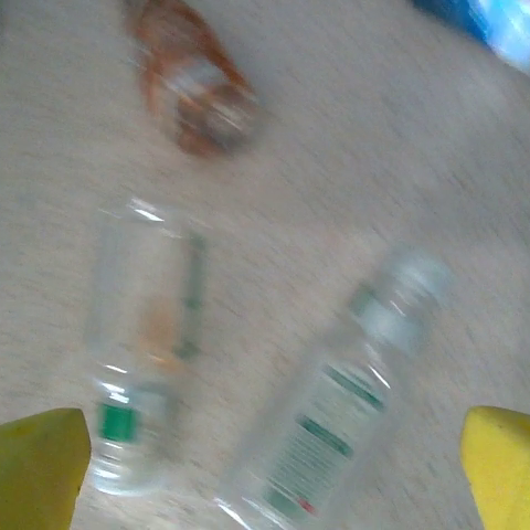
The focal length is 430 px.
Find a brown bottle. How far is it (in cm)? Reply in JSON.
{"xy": [203, 104], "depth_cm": 23.9}
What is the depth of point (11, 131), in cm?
33.0
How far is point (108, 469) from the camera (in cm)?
23.7
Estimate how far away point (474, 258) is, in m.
0.259
